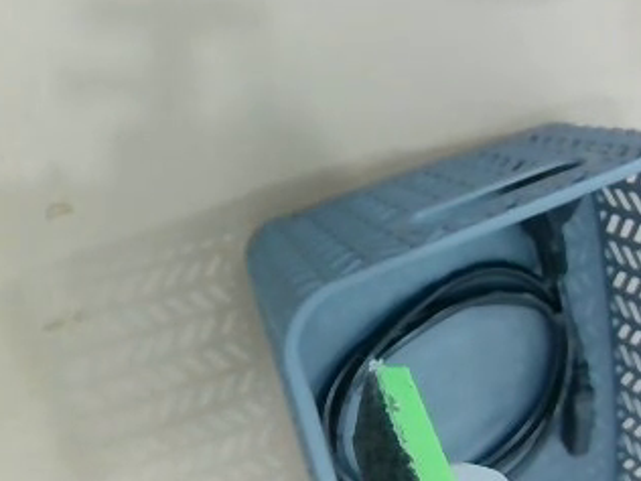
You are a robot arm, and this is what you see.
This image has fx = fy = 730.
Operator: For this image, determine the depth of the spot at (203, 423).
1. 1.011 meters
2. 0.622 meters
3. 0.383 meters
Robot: 3
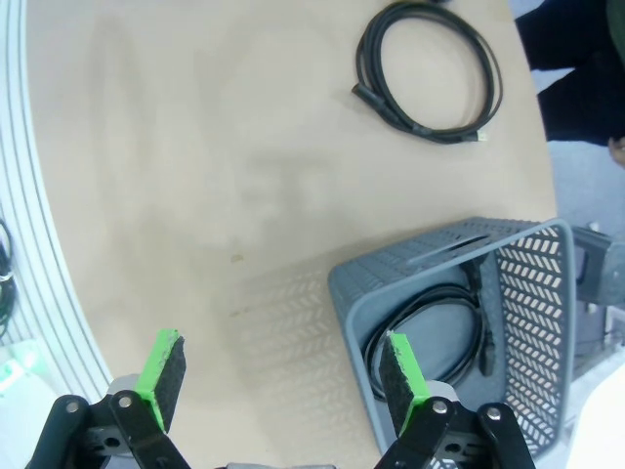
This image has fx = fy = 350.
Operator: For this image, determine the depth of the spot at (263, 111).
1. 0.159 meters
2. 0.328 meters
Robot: 2
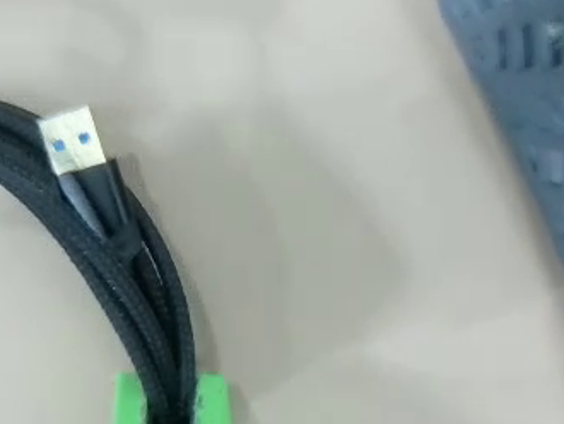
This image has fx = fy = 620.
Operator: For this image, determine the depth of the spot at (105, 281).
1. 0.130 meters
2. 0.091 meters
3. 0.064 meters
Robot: 1
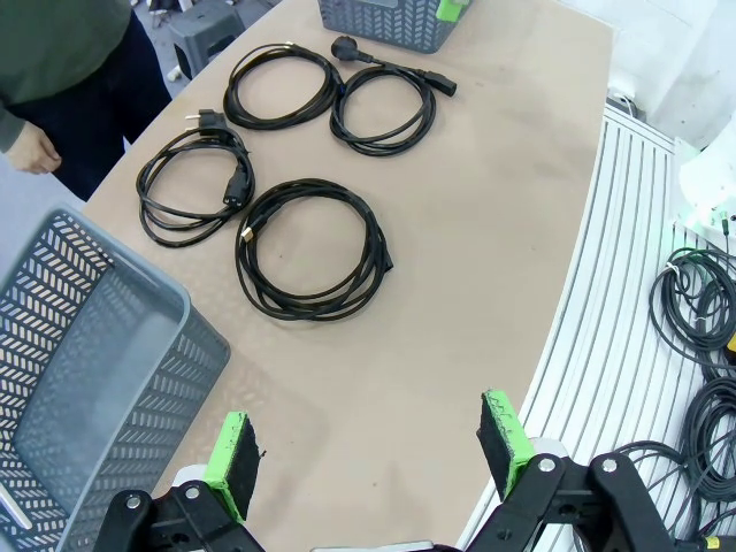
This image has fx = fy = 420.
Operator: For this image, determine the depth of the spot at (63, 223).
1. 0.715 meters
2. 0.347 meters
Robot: 2
